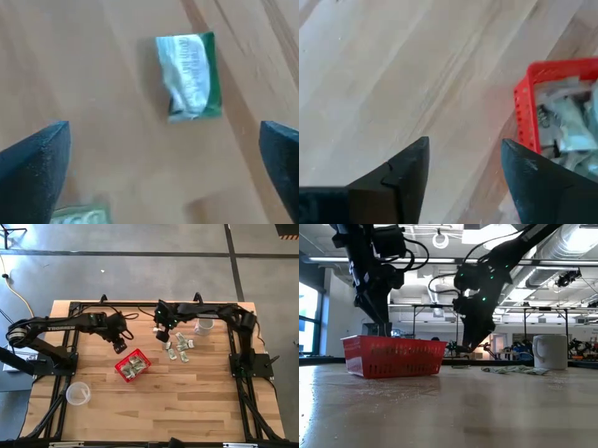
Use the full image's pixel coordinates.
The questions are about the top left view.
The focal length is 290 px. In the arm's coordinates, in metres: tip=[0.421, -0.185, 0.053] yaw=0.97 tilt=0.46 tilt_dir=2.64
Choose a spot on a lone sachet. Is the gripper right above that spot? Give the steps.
Lone sachet: at (187, 75)
Going straight down, the gripper lands at: (164, 124)
Error right in the picture ≈ 0.013 m
Error up in the picture ≈ 0.028 m
Picture right, in the arm's axes = (cos(yaw), sin(yaw)) = (cos(0.97), sin(0.97)) = (0.565, 0.825)
Picture up, in the arm's axes = (-sin(yaw), cos(yaw)) = (-0.825, 0.565)
Move = error right * picture right + error up * picture up = 0.013 * (0.565, 0.825) + 0.028 * (-0.825, 0.565) = (-0.016, 0.027) m
New position = tip + move = (0.421, -0.185) + (-0.016, 0.027) = (0.405, -0.158) m
Length of the move = sqrt((-0.016)^2 + 0.027^2) = 0.031 m
Lined up (within 0.02 m)? 0.031 >= 0.02, so no
